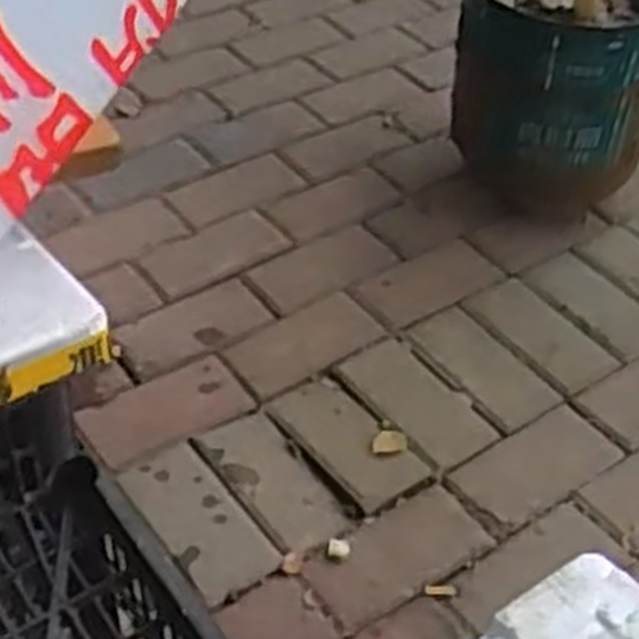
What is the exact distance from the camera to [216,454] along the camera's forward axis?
124.0 cm

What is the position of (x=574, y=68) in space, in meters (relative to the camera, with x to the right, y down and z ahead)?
(0.305, -0.300, 1.324)

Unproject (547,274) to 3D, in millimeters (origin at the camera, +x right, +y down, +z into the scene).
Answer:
(296, -58, 1437)

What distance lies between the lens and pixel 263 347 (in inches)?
52.87

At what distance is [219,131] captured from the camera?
169.7 cm

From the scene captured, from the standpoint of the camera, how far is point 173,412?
1.274 m

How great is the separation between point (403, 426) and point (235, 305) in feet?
0.900

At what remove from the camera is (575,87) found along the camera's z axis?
4.391 feet

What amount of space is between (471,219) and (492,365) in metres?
0.263

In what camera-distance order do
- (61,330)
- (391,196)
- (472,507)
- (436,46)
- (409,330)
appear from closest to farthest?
(61,330) < (472,507) < (409,330) < (391,196) < (436,46)

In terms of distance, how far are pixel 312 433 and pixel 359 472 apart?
2.95 inches

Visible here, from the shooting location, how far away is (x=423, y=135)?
65.55 inches

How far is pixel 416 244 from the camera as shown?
1.480 m

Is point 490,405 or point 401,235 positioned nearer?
point 490,405

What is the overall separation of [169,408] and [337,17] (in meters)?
0.934

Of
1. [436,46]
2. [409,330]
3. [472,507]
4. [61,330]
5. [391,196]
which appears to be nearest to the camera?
[61,330]

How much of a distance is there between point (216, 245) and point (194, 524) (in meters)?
0.443

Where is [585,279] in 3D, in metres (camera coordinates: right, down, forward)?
(0.345, -0.053, 1.440)

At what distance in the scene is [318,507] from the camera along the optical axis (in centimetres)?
120.0

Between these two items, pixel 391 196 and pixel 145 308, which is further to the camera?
pixel 391 196

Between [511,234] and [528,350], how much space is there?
0.666 feet

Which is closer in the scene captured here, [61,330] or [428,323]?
[61,330]

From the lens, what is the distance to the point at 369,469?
4.044 ft
